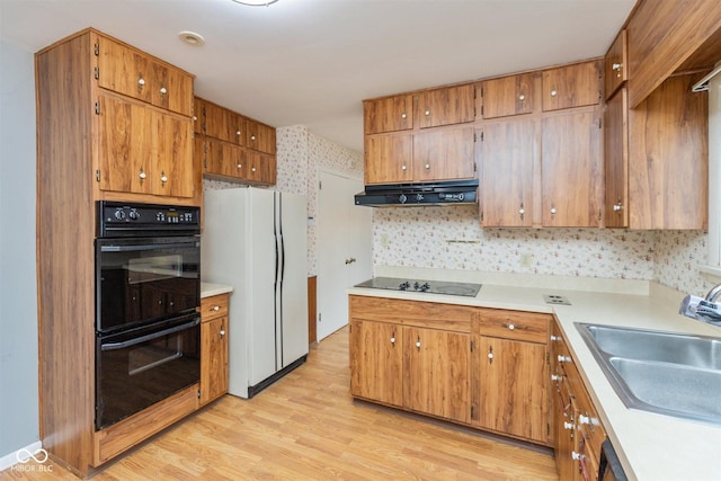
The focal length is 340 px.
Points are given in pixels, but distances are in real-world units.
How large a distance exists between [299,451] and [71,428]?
1.31m

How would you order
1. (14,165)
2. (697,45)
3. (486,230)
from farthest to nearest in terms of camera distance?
(486,230) > (14,165) > (697,45)

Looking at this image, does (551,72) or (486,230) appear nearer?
(551,72)

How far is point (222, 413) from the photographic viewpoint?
252cm

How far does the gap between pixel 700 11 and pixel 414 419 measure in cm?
255

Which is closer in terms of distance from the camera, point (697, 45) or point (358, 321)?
point (697, 45)

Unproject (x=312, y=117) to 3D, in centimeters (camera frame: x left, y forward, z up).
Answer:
(47, 332, 121)

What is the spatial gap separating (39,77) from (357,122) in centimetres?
239

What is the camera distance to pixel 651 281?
2277 mm

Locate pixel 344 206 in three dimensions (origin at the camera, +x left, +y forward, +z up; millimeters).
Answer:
(217, 4473, 450)

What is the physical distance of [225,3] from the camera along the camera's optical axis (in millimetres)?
1625

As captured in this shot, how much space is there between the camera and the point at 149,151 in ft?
6.89

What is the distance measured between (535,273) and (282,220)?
7.10 feet

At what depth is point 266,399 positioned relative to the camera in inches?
107

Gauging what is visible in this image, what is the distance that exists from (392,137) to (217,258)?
178 cm

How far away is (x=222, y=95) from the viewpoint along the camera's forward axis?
2.78m

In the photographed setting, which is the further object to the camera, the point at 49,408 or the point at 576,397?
the point at 49,408

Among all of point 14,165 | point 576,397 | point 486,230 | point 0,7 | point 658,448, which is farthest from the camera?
point 486,230

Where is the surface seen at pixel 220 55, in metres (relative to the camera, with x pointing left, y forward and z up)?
(0.89, 2.13, 1.17)

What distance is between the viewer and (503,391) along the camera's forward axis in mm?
2133

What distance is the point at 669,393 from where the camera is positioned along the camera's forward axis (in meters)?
1.20

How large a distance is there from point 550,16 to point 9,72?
304 cm

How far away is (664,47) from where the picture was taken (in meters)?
1.35
